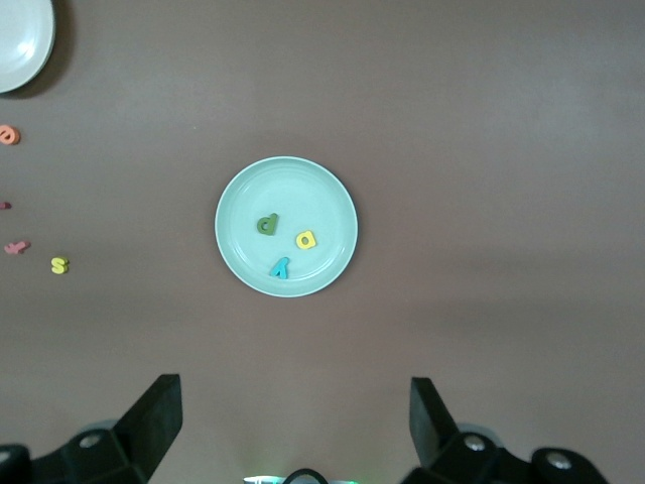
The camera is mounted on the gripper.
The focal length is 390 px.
Please report the distance between the lens and the plate at pixel (x=312, y=231). Roughly is fine. Answer: 56 centimeters
I'm about to grab the plate at pixel (x=312, y=231). How wide is it? Roughly is fine. Answer: 20 centimeters
